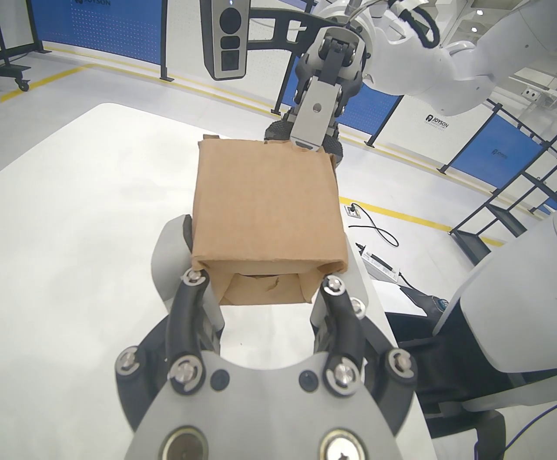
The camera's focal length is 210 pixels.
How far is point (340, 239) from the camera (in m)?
0.101
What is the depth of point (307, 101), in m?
0.138
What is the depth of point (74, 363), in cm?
16.2
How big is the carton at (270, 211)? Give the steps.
True size ≈ 10.1 cm
Edges: (270, 141), (270, 303)
Size in pixels = 303 - 141 = 162 px
